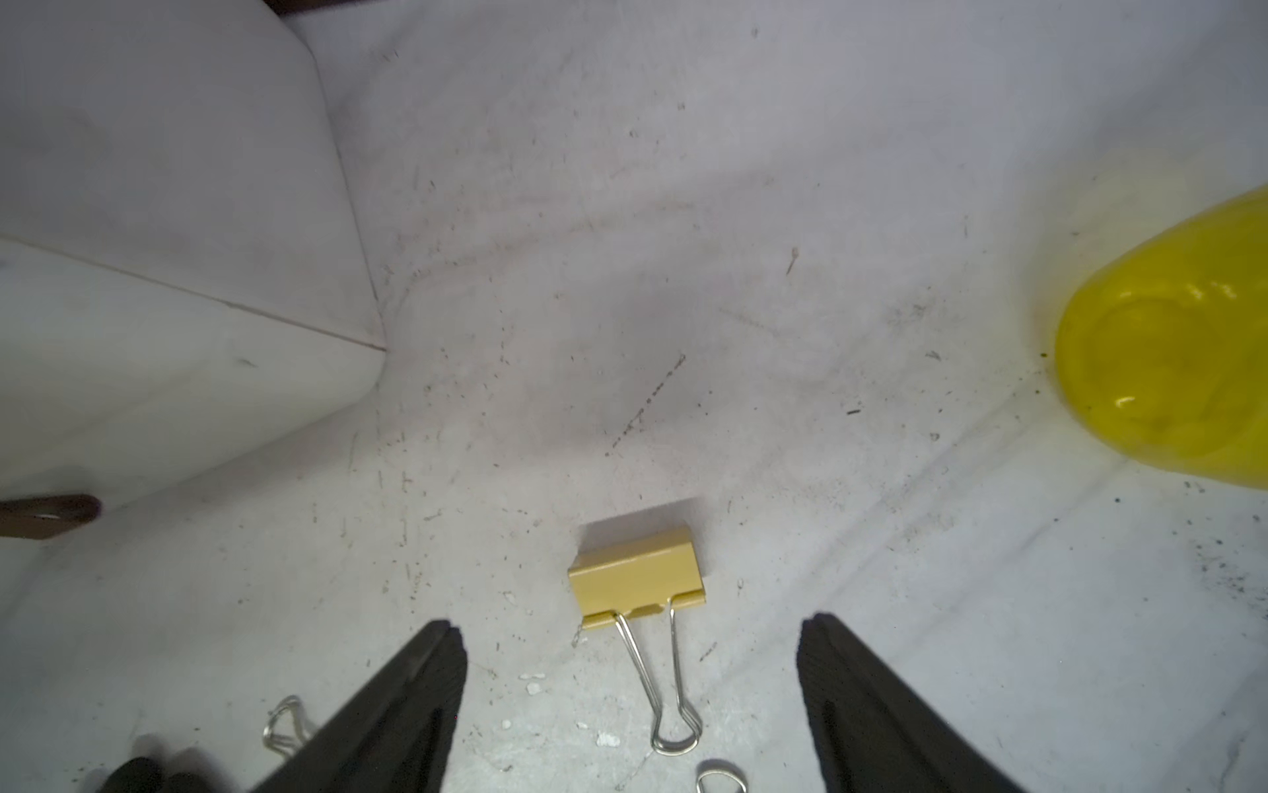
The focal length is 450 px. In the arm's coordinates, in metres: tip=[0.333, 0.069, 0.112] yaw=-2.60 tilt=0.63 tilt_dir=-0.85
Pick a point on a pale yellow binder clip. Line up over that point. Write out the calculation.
Pale yellow binder clip: at (638, 574)
Where the gripper would land: (654, 558)
Offset right in the image ≈ -0.006 m
Offset up in the image ≈ -0.007 m
Image right, in the arm's axes = (cos(yaw), sin(yaw)) = (cos(-2.60), sin(-2.60)) = (-0.857, -0.516)
Image up, in the arm's axes = (-sin(yaw), cos(yaw)) = (0.516, -0.857)
Move = offset right × image right + offset up × image up = -0.006 × (-0.857, -0.516) + (-0.007) × (0.516, -0.857) = (0.002, 0.009) m
New position = tip + move = (0.333, 0.069) + (0.002, 0.009) = (0.335, 0.078) m
Length of the move = √(0.002² + 0.009²) = 0.009 m
Lined up already (within 0.02 m)? 0.009 < 0.02, so yes
